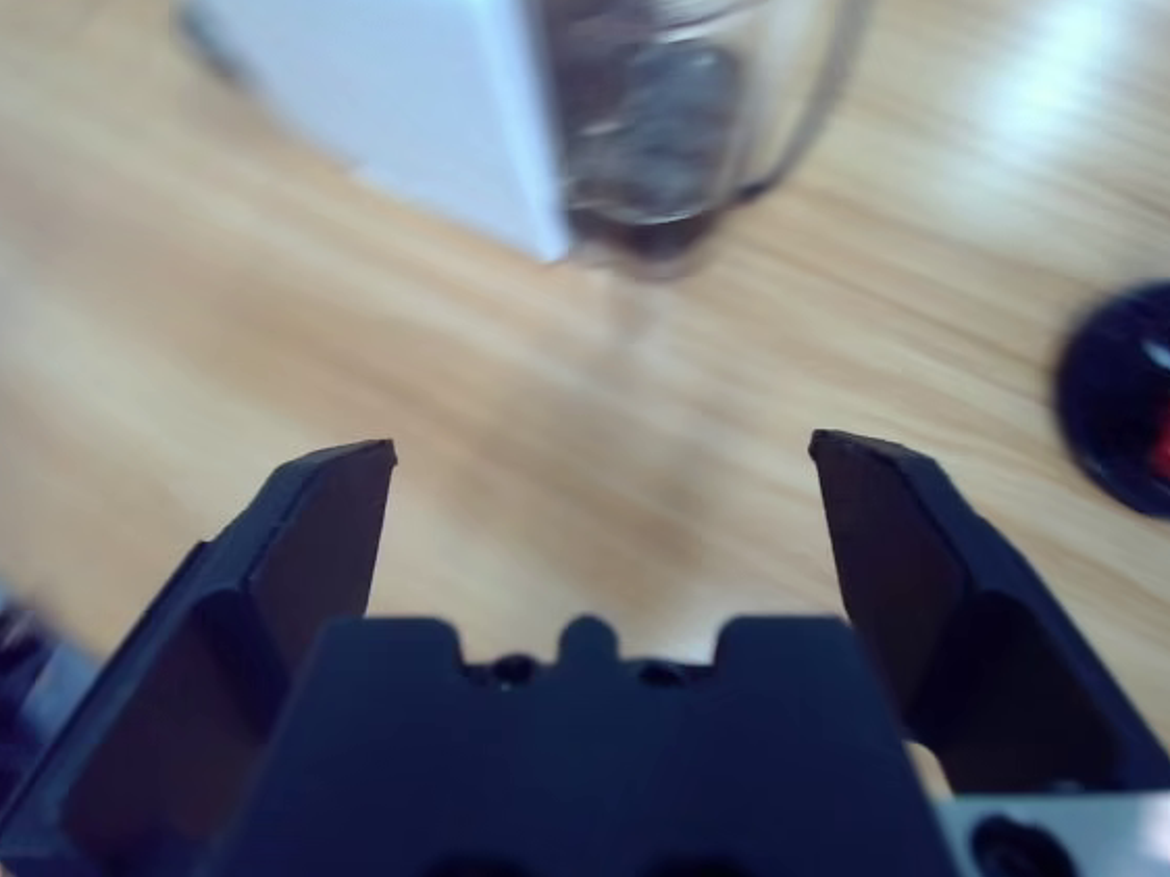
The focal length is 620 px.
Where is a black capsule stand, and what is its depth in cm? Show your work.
Location: (1152, 390)
Endpoints: (1145, 286), (1145, 513)
Size in pixels = 513 − 286 = 227 px
Actual size ≈ 10.1 cm
Depth = focal length × actual size ÷ size in pixels = 620 × 10.1 ÷ 227 = 27.6 cm
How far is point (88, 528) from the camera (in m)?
0.31
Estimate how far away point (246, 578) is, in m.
0.07
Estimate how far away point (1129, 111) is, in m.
0.29
